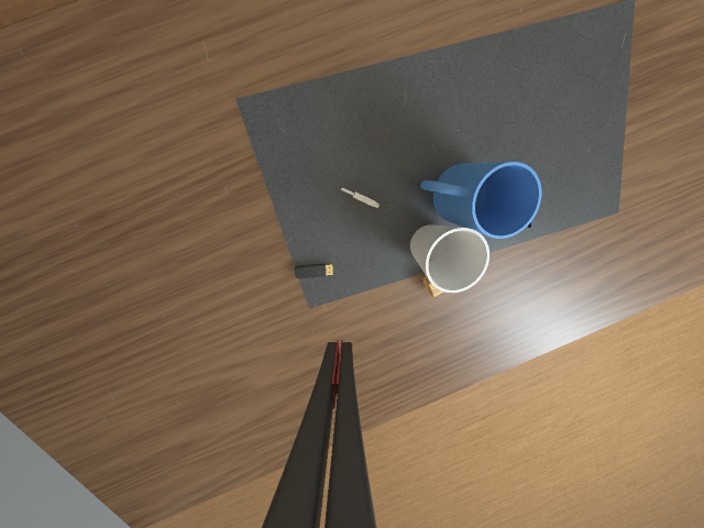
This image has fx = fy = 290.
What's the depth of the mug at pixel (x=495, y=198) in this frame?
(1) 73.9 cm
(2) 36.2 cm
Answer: 2
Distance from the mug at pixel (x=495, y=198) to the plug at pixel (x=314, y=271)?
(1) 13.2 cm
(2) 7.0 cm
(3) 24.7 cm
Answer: 3
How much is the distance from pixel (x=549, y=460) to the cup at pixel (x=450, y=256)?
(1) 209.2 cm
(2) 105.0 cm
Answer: 1
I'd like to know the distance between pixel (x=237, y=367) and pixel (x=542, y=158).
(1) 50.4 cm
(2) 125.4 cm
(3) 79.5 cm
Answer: 1
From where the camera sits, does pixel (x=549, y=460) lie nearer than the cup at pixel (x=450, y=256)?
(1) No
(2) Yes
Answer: 1
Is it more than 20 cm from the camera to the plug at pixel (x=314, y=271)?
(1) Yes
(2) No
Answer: 1
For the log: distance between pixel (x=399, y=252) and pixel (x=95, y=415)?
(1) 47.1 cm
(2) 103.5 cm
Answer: 1
